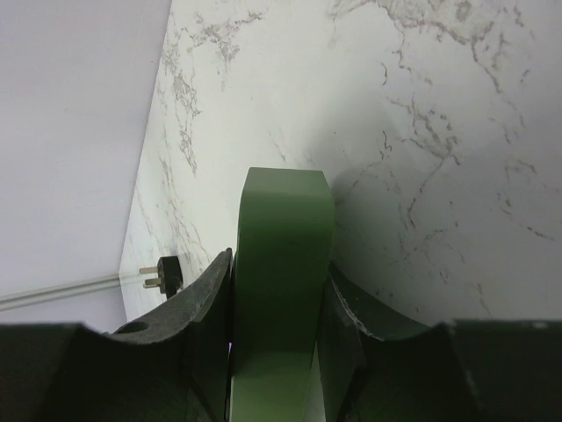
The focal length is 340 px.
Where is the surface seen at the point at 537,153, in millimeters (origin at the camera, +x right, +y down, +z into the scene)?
(60, -14, 79)

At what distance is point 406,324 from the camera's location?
0.073 m

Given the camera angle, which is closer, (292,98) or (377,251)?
(377,251)

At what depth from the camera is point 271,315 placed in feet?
0.367

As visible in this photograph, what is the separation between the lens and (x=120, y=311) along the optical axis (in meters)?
0.913

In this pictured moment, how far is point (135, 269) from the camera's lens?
2.072 ft

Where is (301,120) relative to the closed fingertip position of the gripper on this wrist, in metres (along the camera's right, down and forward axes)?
(0.012, -0.062, 0.005)

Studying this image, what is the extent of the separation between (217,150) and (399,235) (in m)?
0.158

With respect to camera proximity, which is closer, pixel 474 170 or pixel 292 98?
pixel 474 170

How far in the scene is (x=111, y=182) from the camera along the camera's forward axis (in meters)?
0.510

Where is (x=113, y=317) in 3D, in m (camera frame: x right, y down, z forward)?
(-0.438, 0.279, 0.900)

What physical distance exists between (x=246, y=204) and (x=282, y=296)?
3.2 centimetres

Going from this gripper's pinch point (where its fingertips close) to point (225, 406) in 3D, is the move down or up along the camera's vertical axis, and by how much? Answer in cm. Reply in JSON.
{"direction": "down", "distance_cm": 4.2}

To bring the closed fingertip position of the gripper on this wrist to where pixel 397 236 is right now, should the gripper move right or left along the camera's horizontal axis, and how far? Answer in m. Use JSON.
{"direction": "right", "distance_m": 0.042}

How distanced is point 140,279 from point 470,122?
1.962 ft

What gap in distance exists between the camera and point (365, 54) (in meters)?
0.118

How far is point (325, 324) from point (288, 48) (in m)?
0.121

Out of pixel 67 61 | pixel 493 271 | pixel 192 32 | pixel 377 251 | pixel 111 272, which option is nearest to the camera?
pixel 493 271

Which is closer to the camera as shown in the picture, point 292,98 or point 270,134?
point 292,98

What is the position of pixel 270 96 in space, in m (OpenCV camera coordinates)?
(-0.004, -0.058, 0.173)

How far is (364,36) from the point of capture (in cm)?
11.8

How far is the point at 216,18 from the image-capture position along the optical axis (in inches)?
8.53

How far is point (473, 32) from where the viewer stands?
0.088m

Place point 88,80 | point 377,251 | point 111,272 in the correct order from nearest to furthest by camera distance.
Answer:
point 377,251 < point 88,80 < point 111,272

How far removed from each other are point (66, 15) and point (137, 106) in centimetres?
12.4

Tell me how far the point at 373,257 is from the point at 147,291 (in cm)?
50.0

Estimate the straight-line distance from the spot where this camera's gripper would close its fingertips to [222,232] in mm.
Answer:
107
